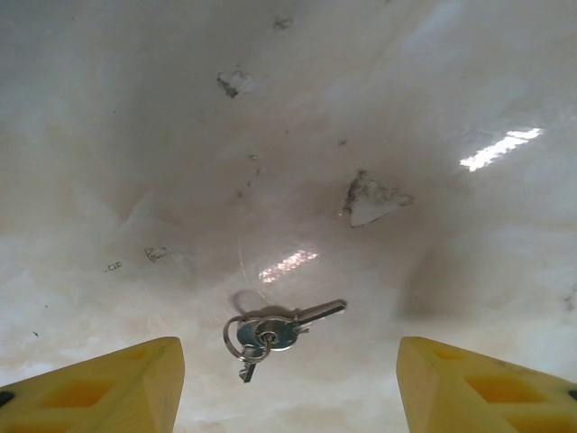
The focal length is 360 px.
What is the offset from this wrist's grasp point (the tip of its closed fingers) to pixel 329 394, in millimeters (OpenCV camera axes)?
(13, 25, 28)

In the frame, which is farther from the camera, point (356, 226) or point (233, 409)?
point (233, 409)

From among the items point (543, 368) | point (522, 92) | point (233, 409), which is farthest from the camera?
point (233, 409)

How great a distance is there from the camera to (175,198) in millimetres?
97

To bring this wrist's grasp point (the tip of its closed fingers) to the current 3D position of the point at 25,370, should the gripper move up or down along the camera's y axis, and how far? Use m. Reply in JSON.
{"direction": "down", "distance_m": 0.024}

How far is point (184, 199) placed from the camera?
9.7 cm

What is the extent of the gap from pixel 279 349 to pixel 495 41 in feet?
0.326

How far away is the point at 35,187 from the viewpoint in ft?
0.333

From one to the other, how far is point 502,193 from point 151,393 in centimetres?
9.1

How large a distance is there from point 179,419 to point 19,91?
4.93 inches

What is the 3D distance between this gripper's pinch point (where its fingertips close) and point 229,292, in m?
0.027

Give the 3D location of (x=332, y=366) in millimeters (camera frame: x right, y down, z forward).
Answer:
(14, 48, 115)

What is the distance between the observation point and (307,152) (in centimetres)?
8.6

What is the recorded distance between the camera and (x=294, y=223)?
95 millimetres

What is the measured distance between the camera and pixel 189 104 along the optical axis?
0.085 meters

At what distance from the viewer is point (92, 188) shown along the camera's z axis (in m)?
0.099

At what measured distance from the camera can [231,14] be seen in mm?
76

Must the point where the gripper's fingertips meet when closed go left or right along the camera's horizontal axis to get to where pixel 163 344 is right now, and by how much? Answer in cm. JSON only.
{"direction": "left", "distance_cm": 3.0}

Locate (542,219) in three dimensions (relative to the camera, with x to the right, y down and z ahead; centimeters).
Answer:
(6.1, 0.0, 8.5)

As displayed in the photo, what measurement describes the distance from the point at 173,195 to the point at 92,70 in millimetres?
35

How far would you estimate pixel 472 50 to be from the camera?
0.072 meters

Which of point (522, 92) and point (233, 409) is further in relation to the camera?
point (233, 409)

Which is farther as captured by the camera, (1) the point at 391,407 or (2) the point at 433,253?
(1) the point at 391,407

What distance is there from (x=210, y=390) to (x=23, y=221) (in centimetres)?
8.4

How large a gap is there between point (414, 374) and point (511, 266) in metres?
0.039

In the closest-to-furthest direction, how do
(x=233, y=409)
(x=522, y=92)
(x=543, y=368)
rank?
(x=522, y=92)
(x=543, y=368)
(x=233, y=409)

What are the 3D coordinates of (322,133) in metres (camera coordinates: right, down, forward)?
(0.008, -0.021, 0.084)
